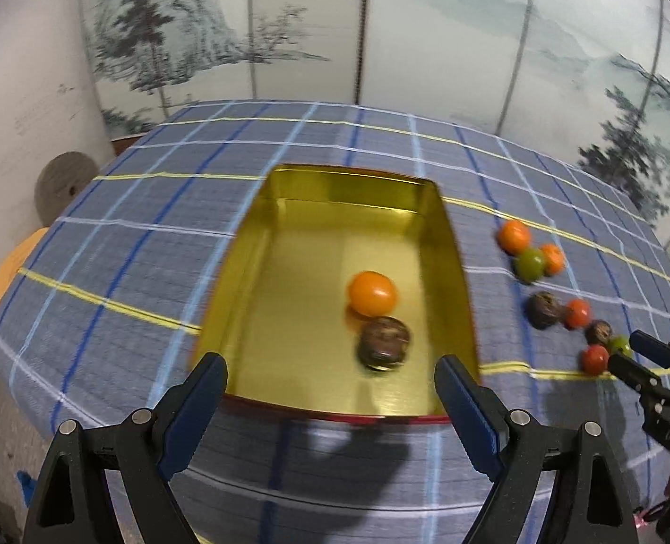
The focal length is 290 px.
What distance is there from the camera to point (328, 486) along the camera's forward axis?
149mm

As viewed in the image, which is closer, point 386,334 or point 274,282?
point 386,334

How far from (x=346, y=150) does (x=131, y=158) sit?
39.1cm

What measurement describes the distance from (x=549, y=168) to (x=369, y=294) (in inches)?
22.71

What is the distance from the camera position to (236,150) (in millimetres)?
409

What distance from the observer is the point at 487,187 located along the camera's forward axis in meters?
0.38

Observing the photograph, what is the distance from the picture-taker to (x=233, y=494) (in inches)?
5.42

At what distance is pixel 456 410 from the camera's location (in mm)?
86

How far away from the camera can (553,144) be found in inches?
28.54

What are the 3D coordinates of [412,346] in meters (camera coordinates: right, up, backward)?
(0.061, -0.058, -0.218)

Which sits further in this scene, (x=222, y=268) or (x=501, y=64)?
(x=501, y=64)

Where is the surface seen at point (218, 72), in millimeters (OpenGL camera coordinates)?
(-489, 854, -947)

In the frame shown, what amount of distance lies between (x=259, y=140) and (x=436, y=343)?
405 mm

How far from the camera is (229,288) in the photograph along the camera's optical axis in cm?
21.0

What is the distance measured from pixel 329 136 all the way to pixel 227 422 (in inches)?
17.16

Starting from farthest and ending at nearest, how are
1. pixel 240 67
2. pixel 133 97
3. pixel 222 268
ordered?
pixel 133 97 > pixel 240 67 > pixel 222 268

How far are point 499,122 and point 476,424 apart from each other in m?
1.04

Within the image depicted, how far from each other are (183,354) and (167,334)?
1.03 inches

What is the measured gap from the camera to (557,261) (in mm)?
259

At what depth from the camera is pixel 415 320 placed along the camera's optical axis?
23.4cm

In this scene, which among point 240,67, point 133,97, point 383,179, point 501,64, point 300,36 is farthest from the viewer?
point 133,97

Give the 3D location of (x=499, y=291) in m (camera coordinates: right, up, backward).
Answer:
(0.160, -0.018, -0.250)

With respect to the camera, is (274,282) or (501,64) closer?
(274,282)
